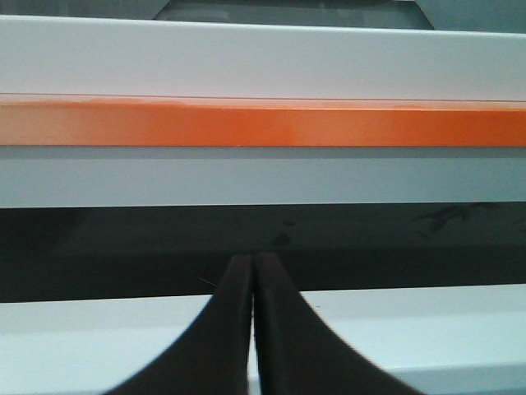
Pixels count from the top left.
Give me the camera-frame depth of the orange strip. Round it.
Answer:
The orange strip appears at a camera distance of 20 centimetres.
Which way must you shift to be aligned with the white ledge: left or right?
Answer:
From the hand's current position, the white ledge is to the left.
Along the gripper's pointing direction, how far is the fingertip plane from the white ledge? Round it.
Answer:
Counting only the direction the gripper points, the white ledge is ahead of the jaw tips by 8 centimetres.
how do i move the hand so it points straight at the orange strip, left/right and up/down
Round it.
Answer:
Along its own axes, the gripper should go toward the orange strip by 1 centimetre to the right and 2 centimetres up.
